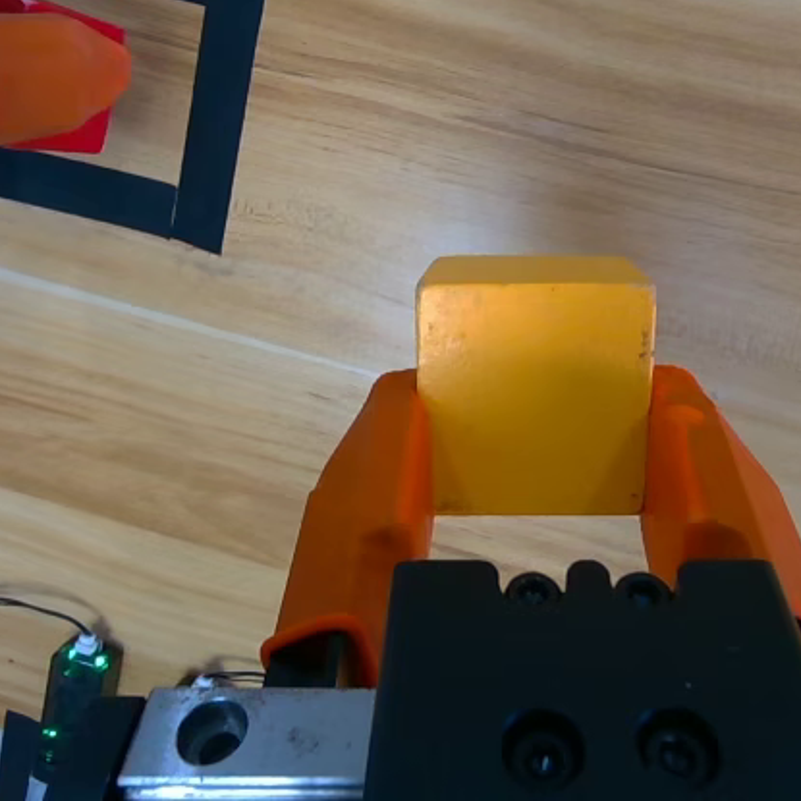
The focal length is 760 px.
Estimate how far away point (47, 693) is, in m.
0.316
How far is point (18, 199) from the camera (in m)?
0.280
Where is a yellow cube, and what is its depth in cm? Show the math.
Position in the image: (533, 346)
Endpoints: (417, 386), (651, 386)
Size in the image = 651 - 417 = 234 px
Real size ~ 3.9 cm
Depth = focal length * real size / size in the image = 760 * 3.9 / 234 = 12.7 cm
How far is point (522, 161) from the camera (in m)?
0.257
